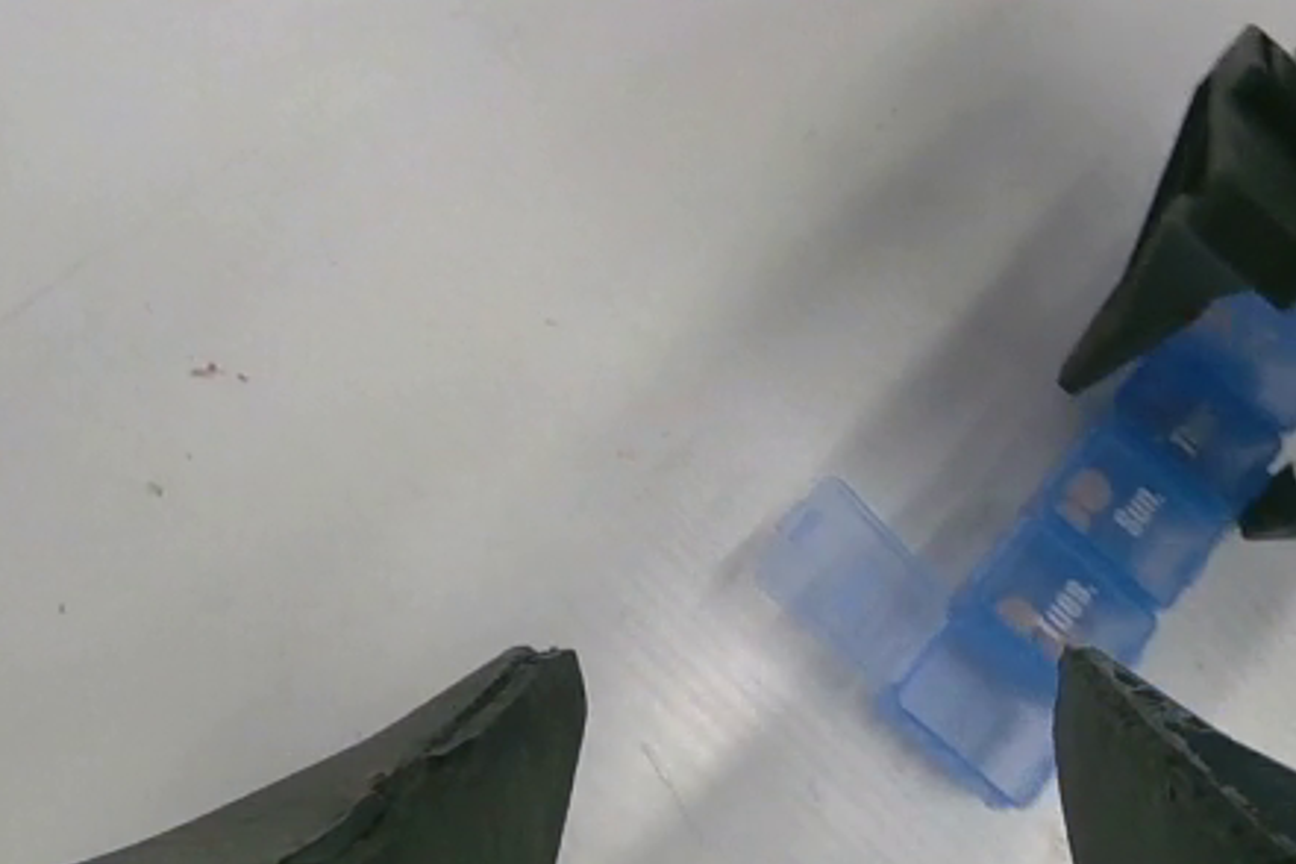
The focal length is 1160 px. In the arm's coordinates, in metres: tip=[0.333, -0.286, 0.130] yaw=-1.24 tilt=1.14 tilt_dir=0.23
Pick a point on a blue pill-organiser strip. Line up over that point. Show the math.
Blue pill-organiser strip: pixel (1144, 498)
Where the gripper would land: (709, 737)
Offset right in the picture ≈ 0.095 m
Offset up in the picture ≈ 0.054 m
Picture right, in the arm's axes = (cos(yaw), sin(yaw)) = (cos(-1.24), sin(-1.24)) = (0.325, -0.946)
Picture up, in the arm's axes = (-sin(yaw), cos(yaw)) = (0.946, 0.325)
Move = offset right · picture right + offset up · picture up = 0.095 · (0.325, -0.946) + 0.054 · (0.946, 0.325) = (0.082, -0.072) m
New position = tip + move = (0.333, -0.286) + (0.082, -0.072) = (0.415, -0.358) m
Distance to move = √(0.082² + (-0.072)²) = 0.109 m
Lined up before the move (within 0.02 m)? 0.109 ≥ 0.02, so no
